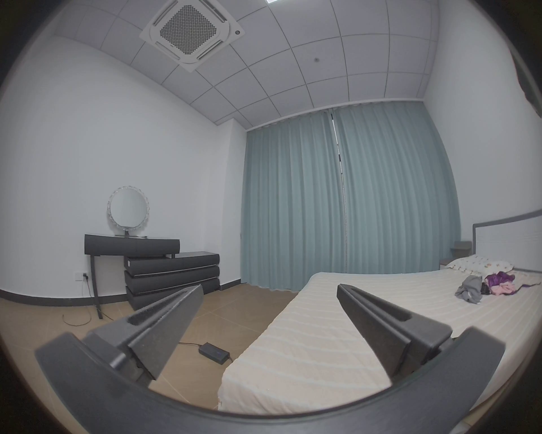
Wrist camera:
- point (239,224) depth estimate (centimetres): 245.8
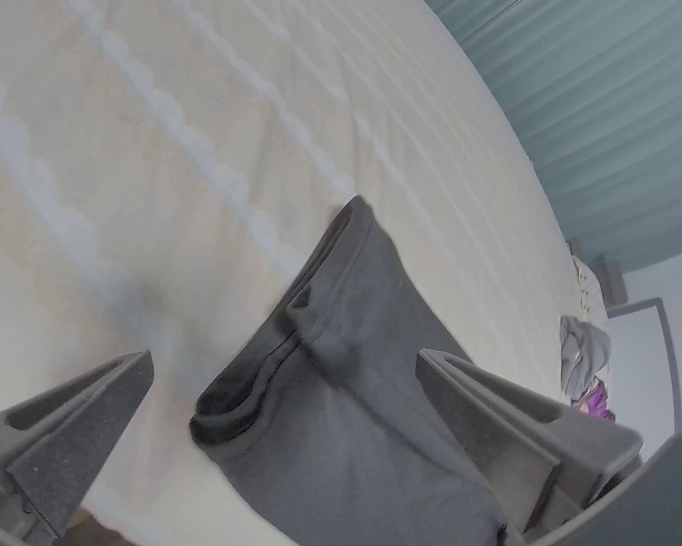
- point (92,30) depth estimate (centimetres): 8.8
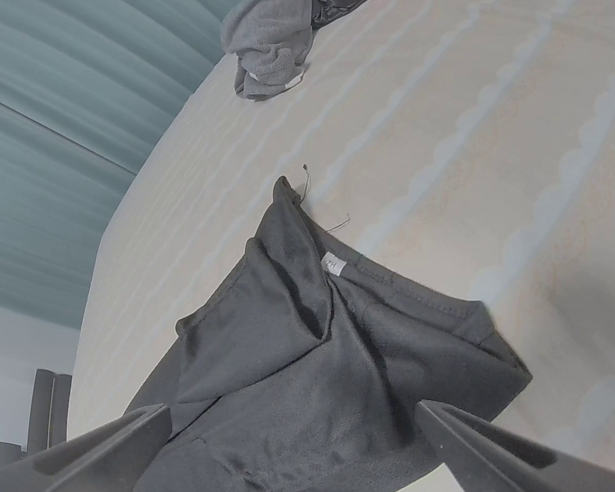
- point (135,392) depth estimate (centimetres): 30.7
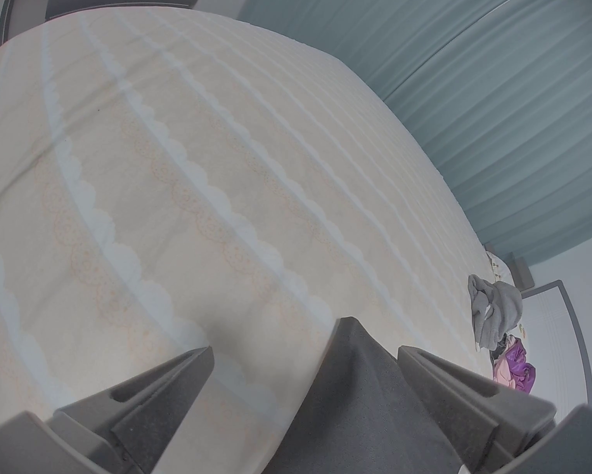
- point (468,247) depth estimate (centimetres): 60.8
